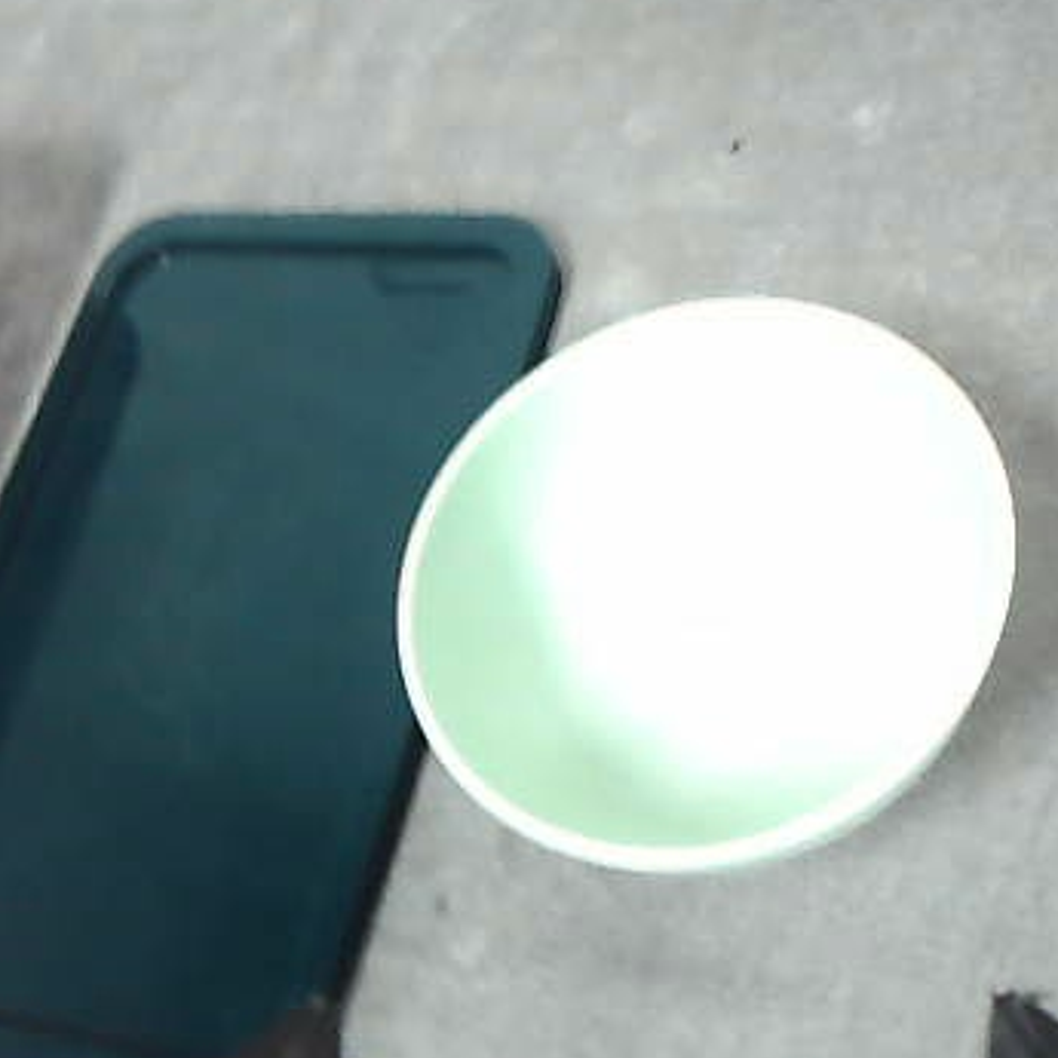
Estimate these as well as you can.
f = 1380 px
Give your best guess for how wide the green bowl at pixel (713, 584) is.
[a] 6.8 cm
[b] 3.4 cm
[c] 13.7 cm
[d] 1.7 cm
c

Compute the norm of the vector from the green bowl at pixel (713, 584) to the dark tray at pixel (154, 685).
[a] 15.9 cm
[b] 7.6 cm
a

